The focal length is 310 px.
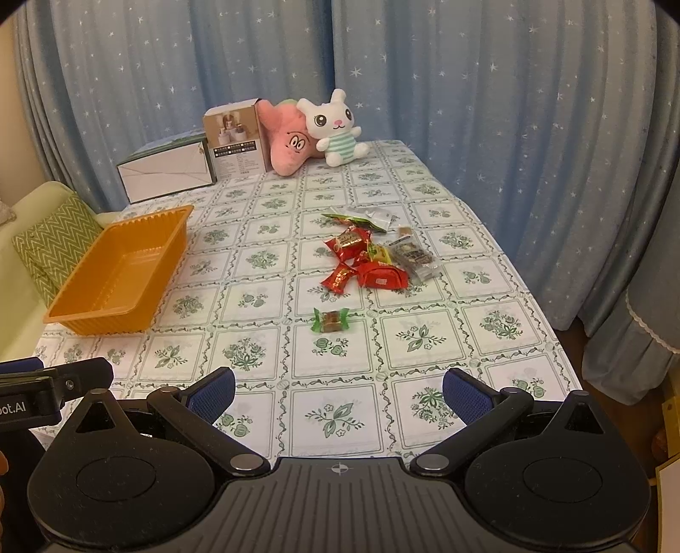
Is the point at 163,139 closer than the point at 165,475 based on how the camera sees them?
No

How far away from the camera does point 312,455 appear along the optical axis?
0.857ft

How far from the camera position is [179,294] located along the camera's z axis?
0.441m

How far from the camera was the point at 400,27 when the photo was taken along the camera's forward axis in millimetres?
649

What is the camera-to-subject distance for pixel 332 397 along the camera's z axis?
1.002 feet

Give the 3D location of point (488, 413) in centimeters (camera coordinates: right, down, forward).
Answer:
(3.9, 3.1, 7.3)

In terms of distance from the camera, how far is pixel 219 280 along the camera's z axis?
0.456 m

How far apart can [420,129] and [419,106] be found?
0.248ft

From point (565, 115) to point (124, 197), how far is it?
183.1 cm

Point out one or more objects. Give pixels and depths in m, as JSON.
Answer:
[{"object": "empty orange tray", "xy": [89, 314], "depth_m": 0.327}, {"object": "single green-wrapped candy", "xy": [332, 320], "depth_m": 0.362}]

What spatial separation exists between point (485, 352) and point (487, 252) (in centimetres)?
19.1

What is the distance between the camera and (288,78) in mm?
760

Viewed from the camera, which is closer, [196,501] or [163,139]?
[196,501]

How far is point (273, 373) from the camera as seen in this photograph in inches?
12.99

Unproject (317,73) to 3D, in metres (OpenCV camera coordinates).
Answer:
(-0.062, -0.623, 0.740)

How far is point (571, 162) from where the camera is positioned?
80.7cm

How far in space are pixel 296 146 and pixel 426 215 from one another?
1.229 feet

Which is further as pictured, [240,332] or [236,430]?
[240,332]
